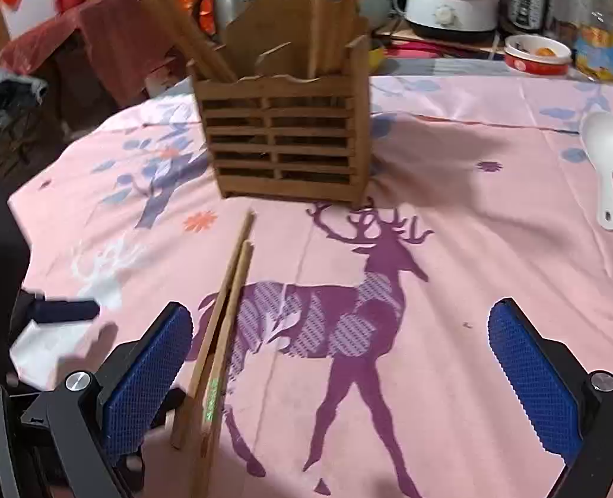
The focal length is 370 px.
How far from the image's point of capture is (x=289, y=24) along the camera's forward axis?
27.6cm

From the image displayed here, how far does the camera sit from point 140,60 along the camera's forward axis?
5.314ft

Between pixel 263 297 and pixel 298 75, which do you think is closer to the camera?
pixel 263 297

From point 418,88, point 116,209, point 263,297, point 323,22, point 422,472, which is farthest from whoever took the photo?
point 418,88

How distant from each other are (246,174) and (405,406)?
242mm

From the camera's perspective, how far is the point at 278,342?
22.4 centimetres

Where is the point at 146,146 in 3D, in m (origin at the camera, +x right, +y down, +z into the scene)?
(-0.236, -0.141, 0.480)

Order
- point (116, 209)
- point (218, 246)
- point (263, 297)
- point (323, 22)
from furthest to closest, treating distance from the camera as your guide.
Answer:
point (116, 209) → point (218, 246) → point (263, 297) → point (323, 22)

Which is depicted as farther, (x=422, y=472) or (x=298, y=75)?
(x=298, y=75)

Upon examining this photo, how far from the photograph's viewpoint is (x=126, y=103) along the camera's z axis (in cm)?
163.1

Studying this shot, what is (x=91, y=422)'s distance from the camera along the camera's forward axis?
6.3 cm

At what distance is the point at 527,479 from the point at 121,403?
0.175 m

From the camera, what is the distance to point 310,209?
1.046ft

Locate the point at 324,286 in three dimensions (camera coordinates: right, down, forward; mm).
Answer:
(12, 26, 250)

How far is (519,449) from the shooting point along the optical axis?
14.1 cm

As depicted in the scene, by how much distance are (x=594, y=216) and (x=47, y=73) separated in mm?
2426

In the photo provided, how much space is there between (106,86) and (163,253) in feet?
5.392

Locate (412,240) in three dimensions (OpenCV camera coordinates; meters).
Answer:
(0.078, -0.005, 0.264)

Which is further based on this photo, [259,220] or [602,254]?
[259,220]

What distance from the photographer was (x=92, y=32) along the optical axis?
1259 millimetres

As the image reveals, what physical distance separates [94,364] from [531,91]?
59.5cm

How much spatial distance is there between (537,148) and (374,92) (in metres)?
0.241

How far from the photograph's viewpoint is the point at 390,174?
13.12 inches
